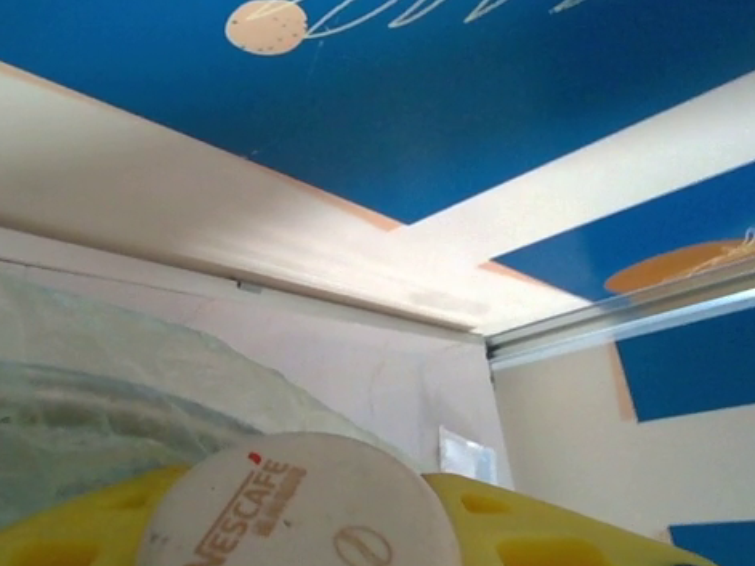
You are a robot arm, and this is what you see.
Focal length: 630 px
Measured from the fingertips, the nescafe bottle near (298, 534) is 3 cm away.
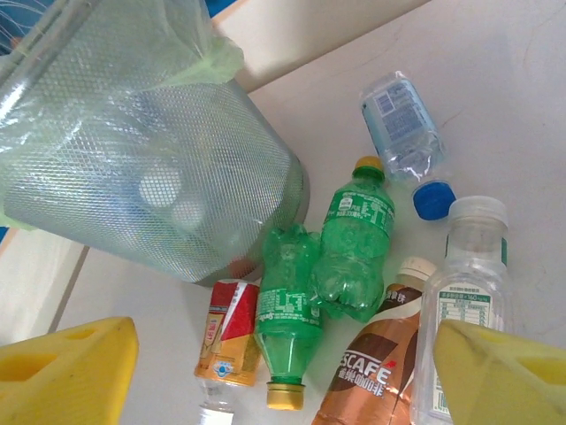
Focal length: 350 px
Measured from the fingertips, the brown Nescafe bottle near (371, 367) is 16 cm away.
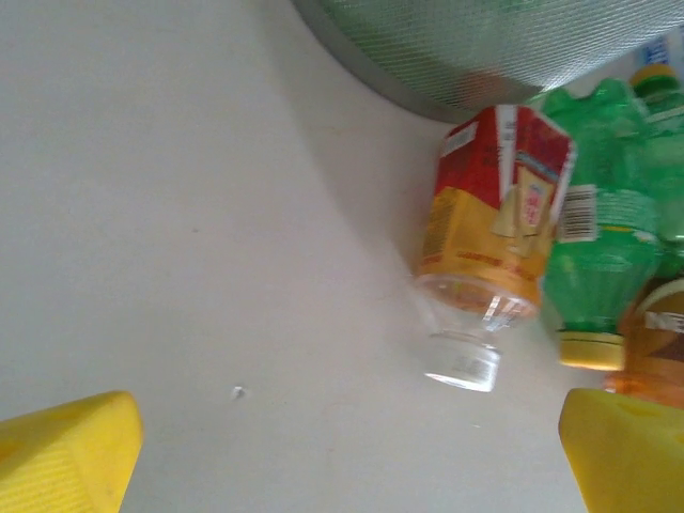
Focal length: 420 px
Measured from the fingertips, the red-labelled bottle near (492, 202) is 13 cm away.
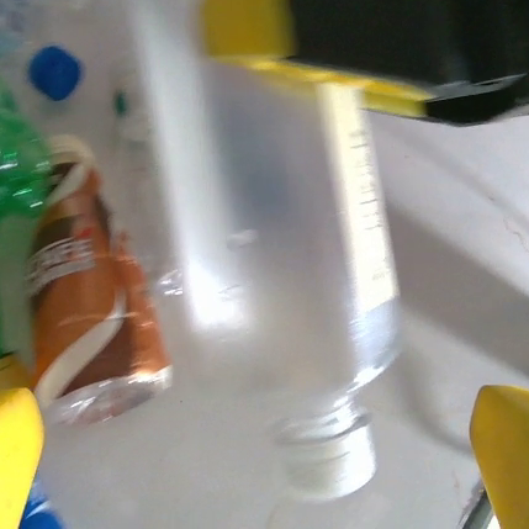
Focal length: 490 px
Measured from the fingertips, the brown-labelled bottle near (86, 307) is 14 cm away.
